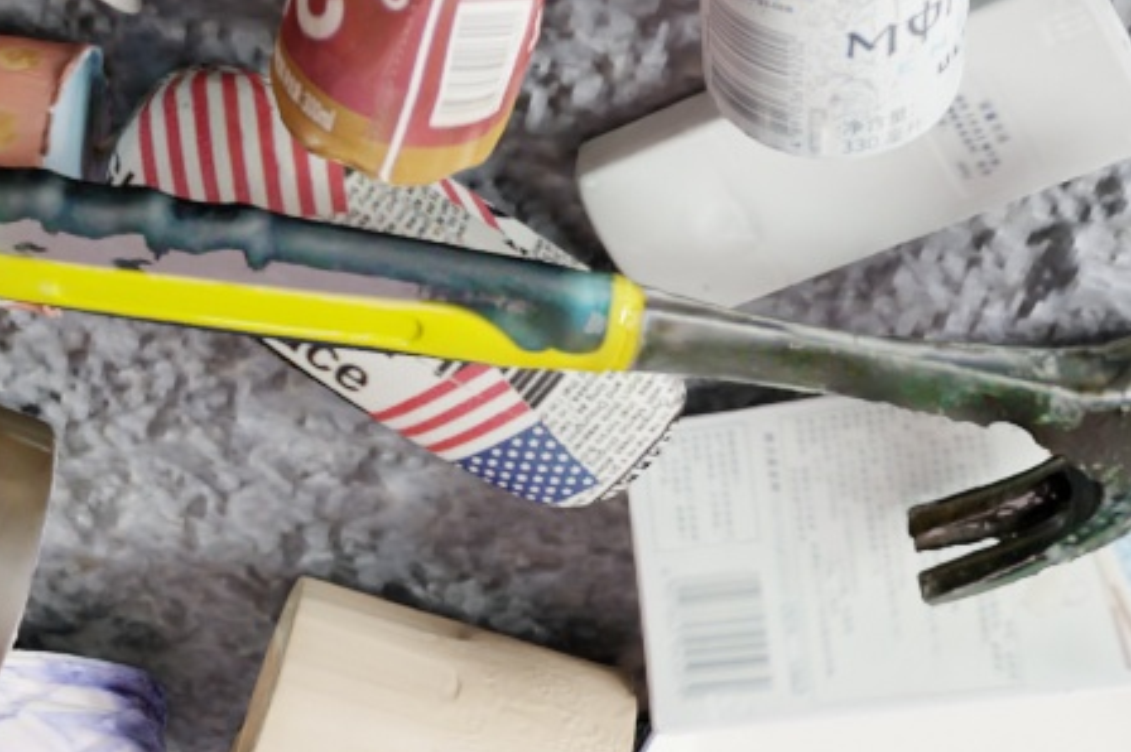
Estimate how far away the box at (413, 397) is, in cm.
59.9
